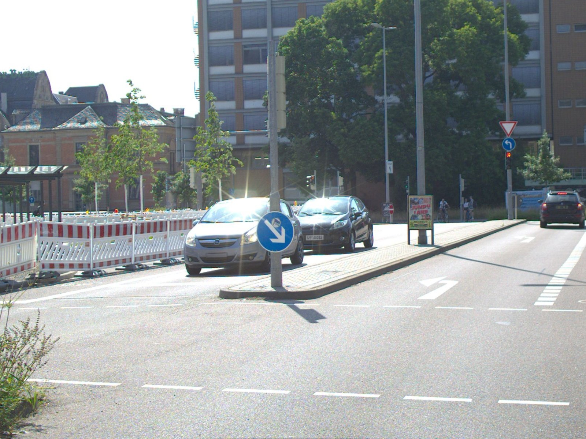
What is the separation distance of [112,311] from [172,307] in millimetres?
831

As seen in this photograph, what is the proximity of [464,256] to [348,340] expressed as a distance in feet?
51.7

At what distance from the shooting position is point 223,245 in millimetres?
23863

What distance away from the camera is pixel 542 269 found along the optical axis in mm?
24361

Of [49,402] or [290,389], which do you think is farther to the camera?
[290,389]

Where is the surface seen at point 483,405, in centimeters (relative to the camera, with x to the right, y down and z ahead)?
(138, 134, 913)

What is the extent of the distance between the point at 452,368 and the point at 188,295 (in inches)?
352

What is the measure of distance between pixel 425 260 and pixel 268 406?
689 inches

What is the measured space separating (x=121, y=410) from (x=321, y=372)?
2.39m

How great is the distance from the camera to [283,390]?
9.74 m

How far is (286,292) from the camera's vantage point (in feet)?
59.1

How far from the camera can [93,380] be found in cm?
1023

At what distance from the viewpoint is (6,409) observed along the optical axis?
8.06 meters

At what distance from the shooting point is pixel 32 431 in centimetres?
799

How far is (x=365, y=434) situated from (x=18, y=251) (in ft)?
49.6

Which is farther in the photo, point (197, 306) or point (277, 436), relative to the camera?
point (197, 306)

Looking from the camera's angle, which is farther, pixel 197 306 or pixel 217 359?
pixel 197 306

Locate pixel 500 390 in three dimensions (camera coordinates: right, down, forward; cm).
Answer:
(160, 132, 972)

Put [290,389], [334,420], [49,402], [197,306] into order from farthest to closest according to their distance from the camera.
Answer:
[197,306]
[290,389]
[49,402]
[334,420]

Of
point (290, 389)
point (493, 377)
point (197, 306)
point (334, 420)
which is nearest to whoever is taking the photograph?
point (334, 420)

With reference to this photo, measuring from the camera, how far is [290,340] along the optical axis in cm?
1324

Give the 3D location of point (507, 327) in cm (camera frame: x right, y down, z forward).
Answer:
(243, 122, 1431)

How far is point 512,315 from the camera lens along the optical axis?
1554cm
